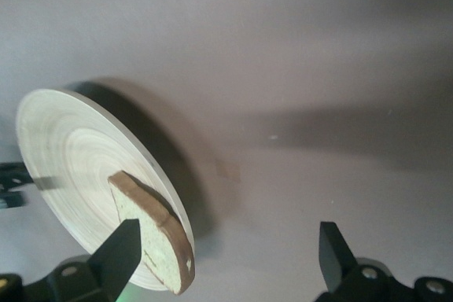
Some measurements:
1. Give me the range from the camera to the round tan wooden plate located at <73, 143>. Reply in plain English.
From the lens, the round tan wooden plate located at <73, 143> is about 15.7 inches away.
2. Give me the range from the camera to the bread located at <167, 253>. Reply in plain English.
From the lens, the bread located at <167, 253> is about 12.6 inches away.
3. The round tan wooden plate located at <73, 143> — left of the gripper or not? Answer yes or no.
Yes.
